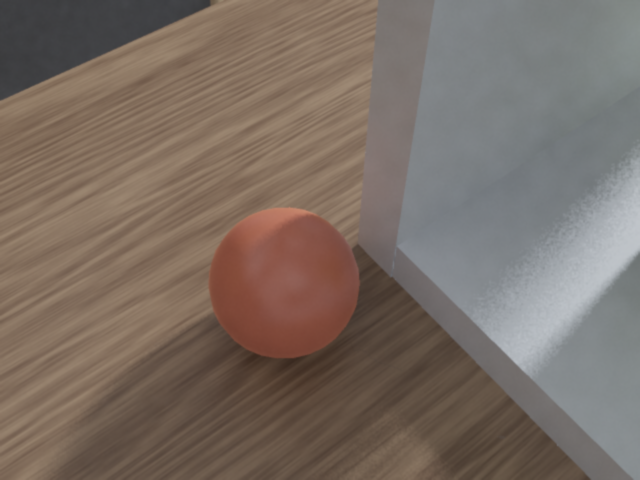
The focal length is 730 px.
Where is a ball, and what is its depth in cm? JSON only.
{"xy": [283, 283], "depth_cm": 17.4}
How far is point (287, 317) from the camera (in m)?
0.176
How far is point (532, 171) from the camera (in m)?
0.223
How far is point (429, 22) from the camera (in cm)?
14.5
